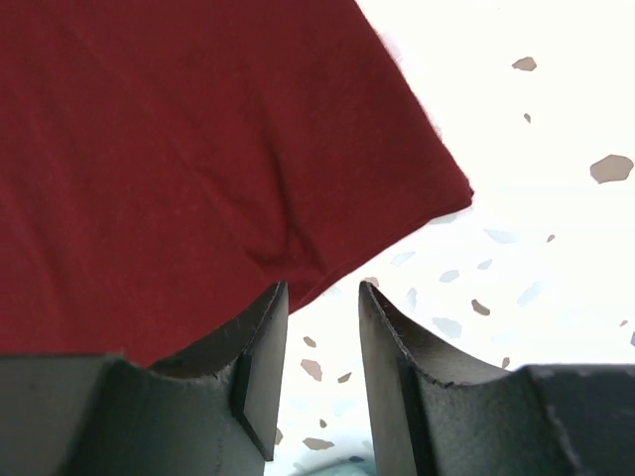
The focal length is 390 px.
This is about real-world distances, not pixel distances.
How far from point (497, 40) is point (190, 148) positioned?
0.153 meters

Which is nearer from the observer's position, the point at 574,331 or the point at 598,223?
the point at 598,223

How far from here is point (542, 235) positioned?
203mm

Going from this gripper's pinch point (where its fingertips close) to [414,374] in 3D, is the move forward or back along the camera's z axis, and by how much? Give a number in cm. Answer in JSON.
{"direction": "back", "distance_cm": 8.5}

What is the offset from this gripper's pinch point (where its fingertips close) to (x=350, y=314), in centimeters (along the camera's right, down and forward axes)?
(1.7, 2.5, 8.7)

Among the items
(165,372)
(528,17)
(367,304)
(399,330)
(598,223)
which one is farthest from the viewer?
(598,223)

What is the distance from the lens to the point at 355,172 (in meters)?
0.195

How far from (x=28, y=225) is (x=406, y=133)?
22.5 cm

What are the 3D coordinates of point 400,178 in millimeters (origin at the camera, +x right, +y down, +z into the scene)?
(37, -33, 194)

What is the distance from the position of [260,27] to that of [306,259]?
114mm

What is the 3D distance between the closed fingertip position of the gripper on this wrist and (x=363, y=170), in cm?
7.4

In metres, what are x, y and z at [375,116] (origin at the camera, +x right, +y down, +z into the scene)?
(0.023, -0.060, 0.183)

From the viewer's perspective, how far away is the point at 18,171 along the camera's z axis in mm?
216

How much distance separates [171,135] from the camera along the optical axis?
0.199 metres

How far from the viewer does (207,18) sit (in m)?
0.174

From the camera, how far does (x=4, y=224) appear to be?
9.15 inches

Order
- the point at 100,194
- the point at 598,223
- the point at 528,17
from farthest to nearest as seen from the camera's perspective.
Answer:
the point at 100,194, the point at 598,223, the point at 528,17

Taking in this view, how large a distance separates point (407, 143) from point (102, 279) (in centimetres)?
20.1

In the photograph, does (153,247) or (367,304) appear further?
(153,247)

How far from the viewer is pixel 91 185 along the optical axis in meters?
0.217

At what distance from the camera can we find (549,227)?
20.1 cm

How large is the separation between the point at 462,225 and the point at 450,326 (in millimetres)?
65

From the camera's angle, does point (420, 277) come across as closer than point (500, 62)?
No

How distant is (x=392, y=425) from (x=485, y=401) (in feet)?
0.130

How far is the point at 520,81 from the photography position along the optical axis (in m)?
0.174

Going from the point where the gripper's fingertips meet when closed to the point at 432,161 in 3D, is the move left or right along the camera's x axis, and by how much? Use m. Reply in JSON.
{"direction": "right", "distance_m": 0.053}

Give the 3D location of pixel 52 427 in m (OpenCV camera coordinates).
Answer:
(-0.022, 0.014, 0.030)
